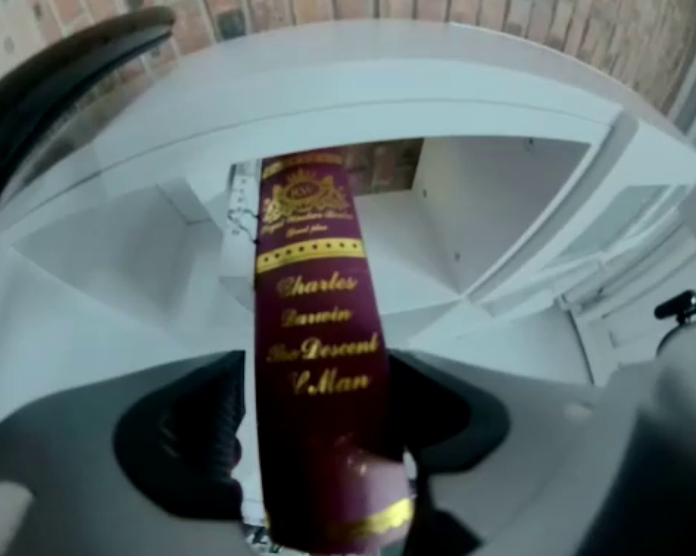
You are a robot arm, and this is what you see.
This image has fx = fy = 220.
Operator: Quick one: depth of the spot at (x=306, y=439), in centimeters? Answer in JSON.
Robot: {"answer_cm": 8.9}
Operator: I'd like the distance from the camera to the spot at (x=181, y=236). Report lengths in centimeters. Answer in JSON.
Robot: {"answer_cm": 35.5}
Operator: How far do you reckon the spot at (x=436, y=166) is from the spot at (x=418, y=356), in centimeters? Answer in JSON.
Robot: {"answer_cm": 27.9}
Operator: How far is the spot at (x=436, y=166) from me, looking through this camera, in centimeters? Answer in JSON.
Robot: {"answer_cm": 28.6}
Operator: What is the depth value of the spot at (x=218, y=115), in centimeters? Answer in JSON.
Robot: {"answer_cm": 6.5}
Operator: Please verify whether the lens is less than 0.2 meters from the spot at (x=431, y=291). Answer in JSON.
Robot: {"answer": false}
